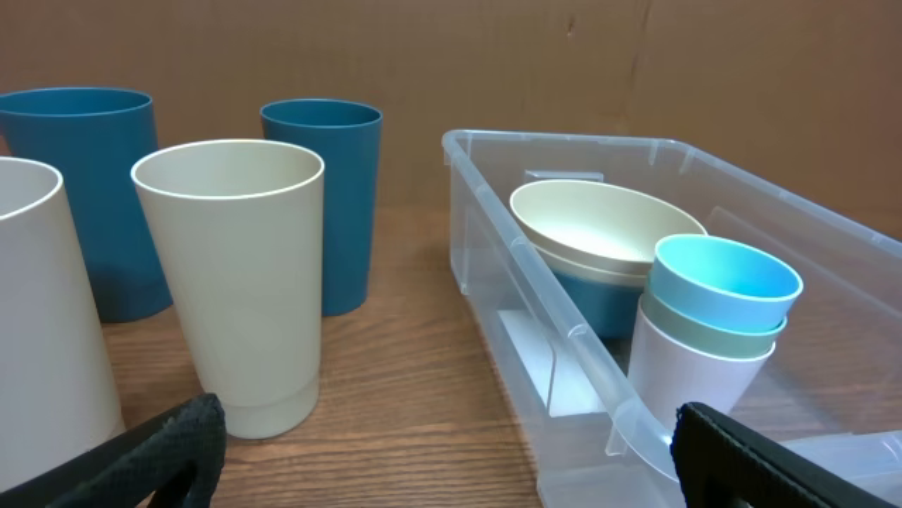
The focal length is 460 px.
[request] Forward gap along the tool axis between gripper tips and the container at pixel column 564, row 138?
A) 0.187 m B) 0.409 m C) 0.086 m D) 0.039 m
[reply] B
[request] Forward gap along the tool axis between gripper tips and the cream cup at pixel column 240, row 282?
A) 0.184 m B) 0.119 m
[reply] B
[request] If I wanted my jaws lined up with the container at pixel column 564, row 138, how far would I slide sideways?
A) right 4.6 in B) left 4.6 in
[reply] A
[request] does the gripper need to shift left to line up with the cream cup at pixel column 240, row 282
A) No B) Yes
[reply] B
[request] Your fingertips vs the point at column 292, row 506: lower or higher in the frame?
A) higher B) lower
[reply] A
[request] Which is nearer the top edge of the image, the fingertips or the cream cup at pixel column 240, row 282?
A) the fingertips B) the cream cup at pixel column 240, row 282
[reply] B
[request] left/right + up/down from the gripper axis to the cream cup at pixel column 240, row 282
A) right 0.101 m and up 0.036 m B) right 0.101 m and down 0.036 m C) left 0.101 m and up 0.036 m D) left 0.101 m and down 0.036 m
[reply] D
